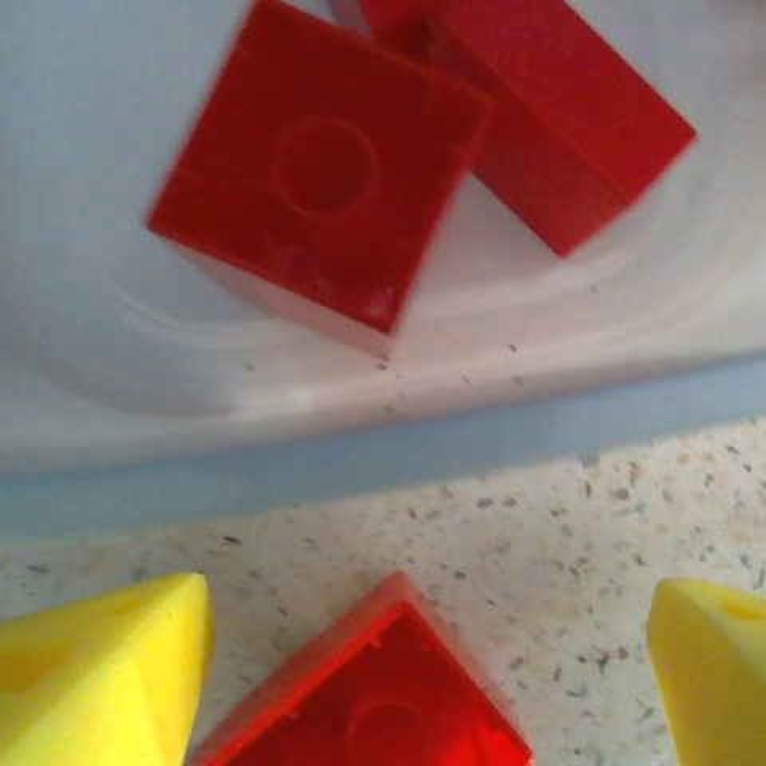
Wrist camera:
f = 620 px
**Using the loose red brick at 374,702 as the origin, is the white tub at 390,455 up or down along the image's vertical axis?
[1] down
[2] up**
[2] up

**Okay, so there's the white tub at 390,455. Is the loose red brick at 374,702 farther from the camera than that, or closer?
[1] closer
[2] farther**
[2] farther

